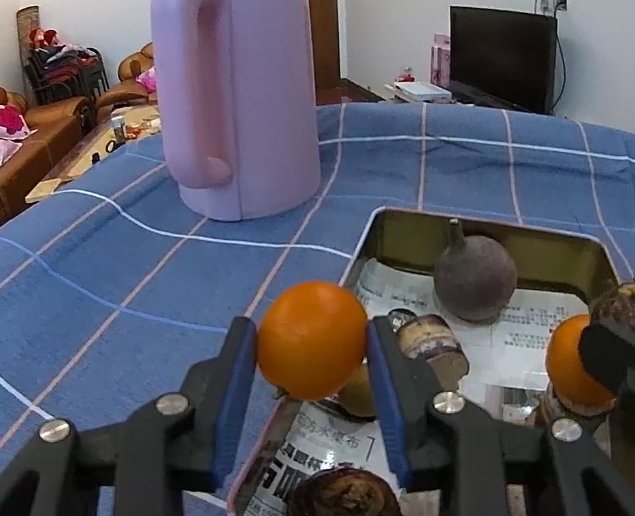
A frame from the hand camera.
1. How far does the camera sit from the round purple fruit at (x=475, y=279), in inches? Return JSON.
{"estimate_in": 8}
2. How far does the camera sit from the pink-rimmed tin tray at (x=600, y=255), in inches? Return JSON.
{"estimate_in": 8}
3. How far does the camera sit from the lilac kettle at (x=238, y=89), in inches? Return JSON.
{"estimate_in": 11}
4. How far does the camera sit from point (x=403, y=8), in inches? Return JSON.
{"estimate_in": 100}
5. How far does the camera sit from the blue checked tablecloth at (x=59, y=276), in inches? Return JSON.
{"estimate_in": 10}
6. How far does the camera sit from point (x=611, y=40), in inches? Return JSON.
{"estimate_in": 40}
